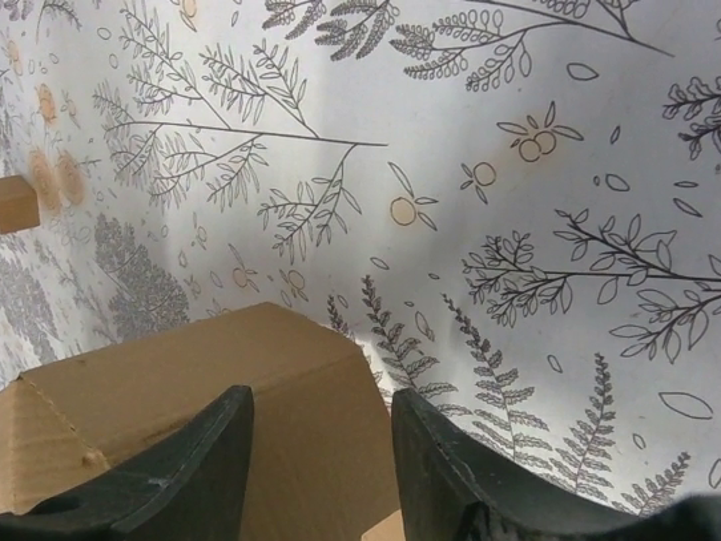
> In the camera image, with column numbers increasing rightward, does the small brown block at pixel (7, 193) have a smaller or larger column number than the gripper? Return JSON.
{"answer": "smaller"}
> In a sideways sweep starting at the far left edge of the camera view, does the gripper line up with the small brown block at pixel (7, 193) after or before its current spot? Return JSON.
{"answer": "before"}
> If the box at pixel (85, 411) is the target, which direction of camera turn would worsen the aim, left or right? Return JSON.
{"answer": "right"}
